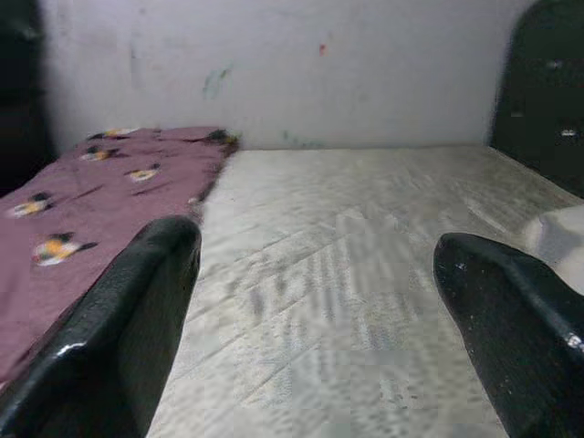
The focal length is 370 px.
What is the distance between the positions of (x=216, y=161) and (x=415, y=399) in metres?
1.001

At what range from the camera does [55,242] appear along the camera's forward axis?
33.40 inches

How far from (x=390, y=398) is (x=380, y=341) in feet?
0.333

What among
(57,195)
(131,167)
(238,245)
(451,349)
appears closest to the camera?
(451,349)

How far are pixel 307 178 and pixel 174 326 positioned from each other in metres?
1.154

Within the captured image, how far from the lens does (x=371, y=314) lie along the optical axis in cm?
65.1

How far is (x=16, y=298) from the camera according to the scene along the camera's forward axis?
0.677 m

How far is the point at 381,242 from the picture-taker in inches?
34.02

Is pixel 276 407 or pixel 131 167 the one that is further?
pixel 131 167

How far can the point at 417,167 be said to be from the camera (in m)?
1.309

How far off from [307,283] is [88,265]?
45.3 centimetres

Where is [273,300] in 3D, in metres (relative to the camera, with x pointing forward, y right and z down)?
(0.687, -0.038, 0.151)

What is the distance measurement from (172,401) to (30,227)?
0.667 meters

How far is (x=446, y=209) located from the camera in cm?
101.3

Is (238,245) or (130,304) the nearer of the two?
(130,304)

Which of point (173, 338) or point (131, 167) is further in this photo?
point (131, 167)

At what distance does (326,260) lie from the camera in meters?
0.801

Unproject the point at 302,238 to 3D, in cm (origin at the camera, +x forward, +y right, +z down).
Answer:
(88.5, 2.0, 4.8)

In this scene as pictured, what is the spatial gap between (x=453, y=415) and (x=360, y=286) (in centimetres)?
28.0

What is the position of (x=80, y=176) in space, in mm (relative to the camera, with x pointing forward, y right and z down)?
(1176, -673, -133)

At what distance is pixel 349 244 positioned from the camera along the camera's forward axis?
857 millimetres

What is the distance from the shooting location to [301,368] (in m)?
0.550

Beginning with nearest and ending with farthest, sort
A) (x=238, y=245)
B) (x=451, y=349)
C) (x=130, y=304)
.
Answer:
(x=130, y=304), (x=451, y=349), (x=238, y=245)
